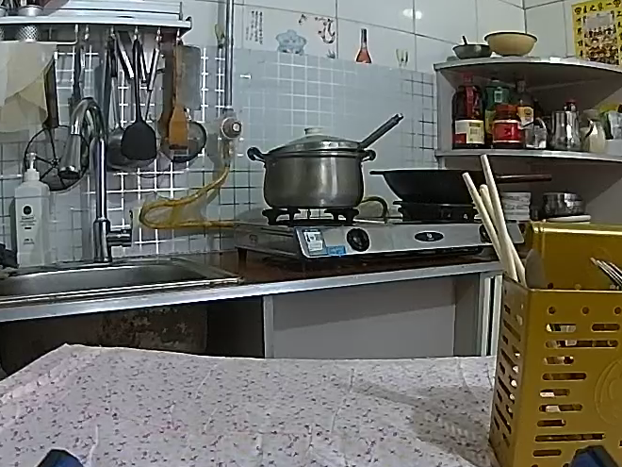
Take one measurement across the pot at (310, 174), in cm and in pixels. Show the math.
Actual span ≈ 18.5 cm
Edge pixels: (324, 134), (337, 209)
Span in pixels = √((337 - 324)² + (209 - 134)²) = 76 px
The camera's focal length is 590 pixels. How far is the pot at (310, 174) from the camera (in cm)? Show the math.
Depth = focal length · actual span / span in pixels = 590 · 18.5 / 76 = 143.6 cm
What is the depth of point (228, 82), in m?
1.603
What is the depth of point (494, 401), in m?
0.412
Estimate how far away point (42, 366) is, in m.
0.563
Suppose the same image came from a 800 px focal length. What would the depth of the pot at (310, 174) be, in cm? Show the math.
Depth = focal length · actual span / span in pixels = 800 · 18.5 / 76 = 194.7 cm
